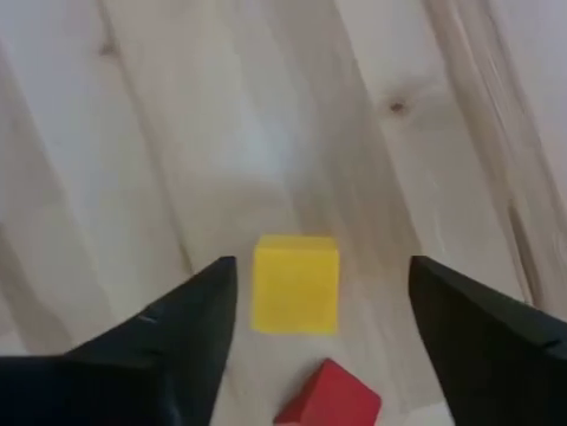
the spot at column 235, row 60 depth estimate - 15.5 centimeters
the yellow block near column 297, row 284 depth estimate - 13.1 centimeters
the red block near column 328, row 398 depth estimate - 15.2 centimeters
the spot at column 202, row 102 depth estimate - 15.8 centimeters
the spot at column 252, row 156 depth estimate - 15.8 centimeters
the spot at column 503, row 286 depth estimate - 15.5 centimeters
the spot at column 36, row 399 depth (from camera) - 3.4 centimeters
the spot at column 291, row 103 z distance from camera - 15.5 centimeters
